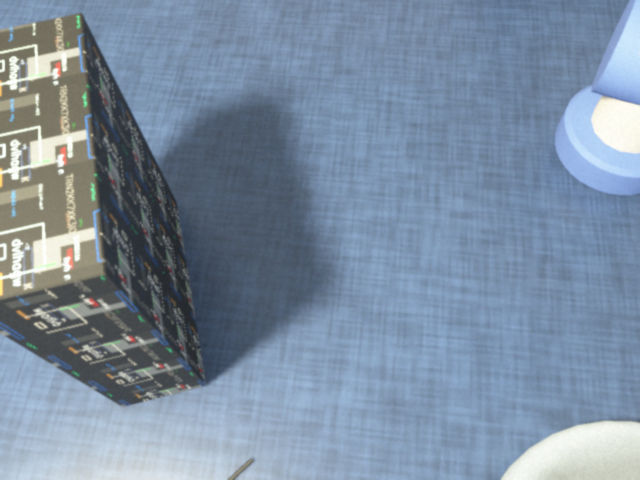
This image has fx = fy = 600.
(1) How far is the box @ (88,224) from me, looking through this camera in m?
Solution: 0.275
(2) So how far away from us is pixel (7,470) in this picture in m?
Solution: 0.430
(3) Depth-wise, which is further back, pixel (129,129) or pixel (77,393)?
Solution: pixel (77,393)
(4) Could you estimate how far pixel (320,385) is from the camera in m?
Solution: 0.448
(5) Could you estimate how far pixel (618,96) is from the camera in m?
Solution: 0.438
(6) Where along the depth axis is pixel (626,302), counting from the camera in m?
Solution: 0.467
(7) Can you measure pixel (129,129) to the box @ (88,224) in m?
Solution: 0.137
